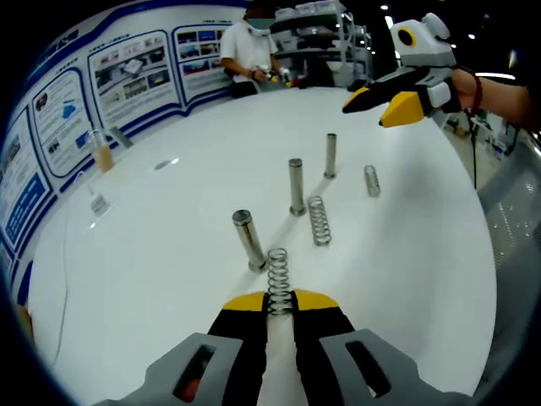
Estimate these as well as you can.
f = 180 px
Distance of the spring at <278, 266> from the lens? No need to be exact. -> ~14 centimetres
How far do you reckon the spring at <278, 266> is from the table at <170, 280>? No need to be exact. -> ~10 centimetres
Which one is deeper in the image, point <252, 139> or the table at <170, 280>? -> Point <252, 139>
Depth estimate for point <141, 264>, please. No need to be exact. -> ~15 centimetres
For point <259, 96> and point <259, 112>, which is farther from the camera? -> Point <259, 96>
Which sits further from the lens, point <159, 264> or point <173, 294>? -> Point <159, 264>
Say whether point <193, 285> is located less than 19 centimetres from the camera that shot this. Return a boolean. -> True
If you stretched a string from point <259, 112> straight to point <259, 96>, how long would it be? No need to be exact. -> ~61 centimetres
